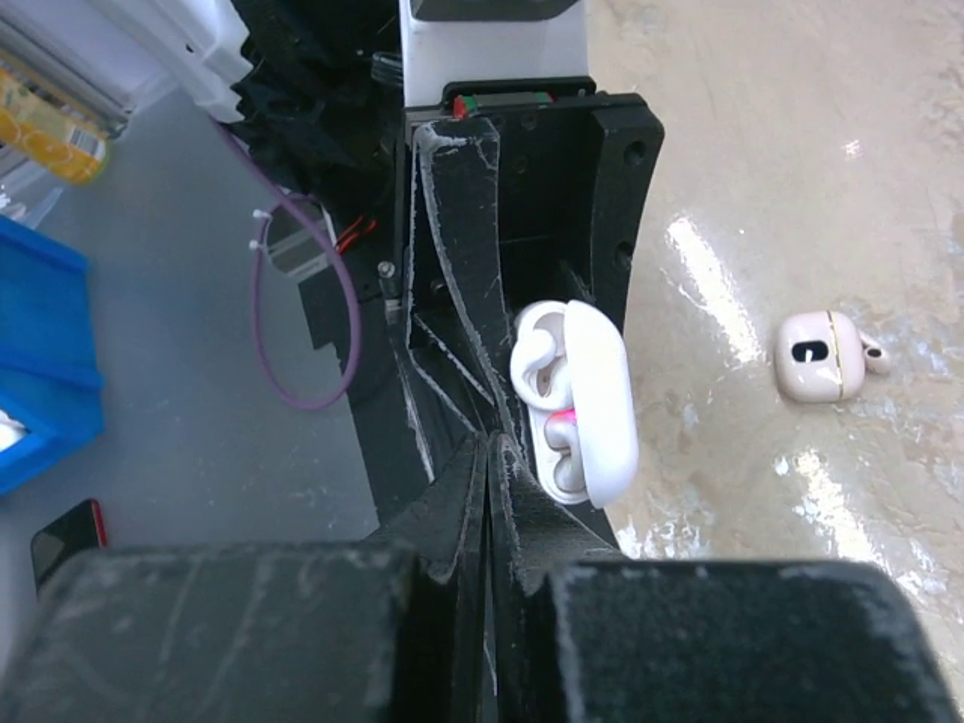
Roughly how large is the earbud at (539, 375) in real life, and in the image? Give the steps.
Actual size ≈ 2.4 cm
Edges: (533, 330), (545, 409)
Size in pixels = √((545 - 533)² + (409 - 330)²) = 80 px
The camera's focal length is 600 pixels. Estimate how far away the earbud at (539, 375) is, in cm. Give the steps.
Distance from the camera = focal length × actual size / size in pixels = 600 × 2.4 / 80 = 18.0 cm
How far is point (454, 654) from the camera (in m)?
0.055
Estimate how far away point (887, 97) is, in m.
0.383
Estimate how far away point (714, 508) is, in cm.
35.4
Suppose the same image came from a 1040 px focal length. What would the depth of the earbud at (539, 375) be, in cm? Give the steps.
Distance from the camera = focal length × actual size / size in pixels = 1040 × 2.4 / 80 = 31.2 cm
